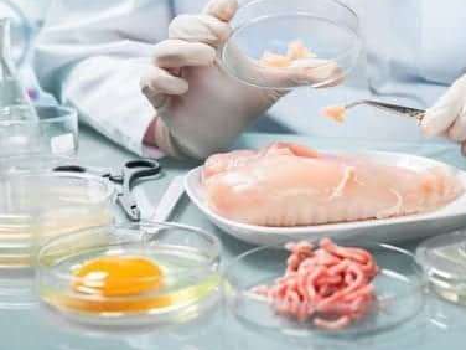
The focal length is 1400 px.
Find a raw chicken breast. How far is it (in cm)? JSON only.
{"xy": [319, 188], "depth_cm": 84.2}
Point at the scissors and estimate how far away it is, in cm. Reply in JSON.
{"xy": [122, 179], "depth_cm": 95.8}
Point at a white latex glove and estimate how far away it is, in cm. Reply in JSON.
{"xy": [207, 86], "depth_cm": 103.3}
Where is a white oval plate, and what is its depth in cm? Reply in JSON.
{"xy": [358, 227], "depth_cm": 81.5}
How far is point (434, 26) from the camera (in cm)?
120.0
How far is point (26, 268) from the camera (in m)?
0.807
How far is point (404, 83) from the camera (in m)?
1.221
